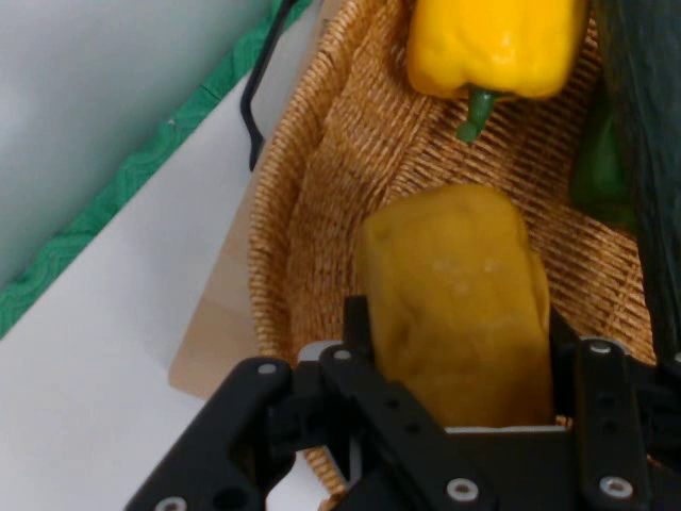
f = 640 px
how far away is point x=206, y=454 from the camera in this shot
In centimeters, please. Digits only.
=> 11
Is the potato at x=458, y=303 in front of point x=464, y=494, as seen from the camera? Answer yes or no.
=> No
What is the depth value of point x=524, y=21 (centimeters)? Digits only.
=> 26
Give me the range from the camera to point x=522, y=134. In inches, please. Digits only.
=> 12
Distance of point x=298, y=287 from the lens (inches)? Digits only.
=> 11
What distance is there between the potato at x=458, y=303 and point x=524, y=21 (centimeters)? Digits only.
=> 15
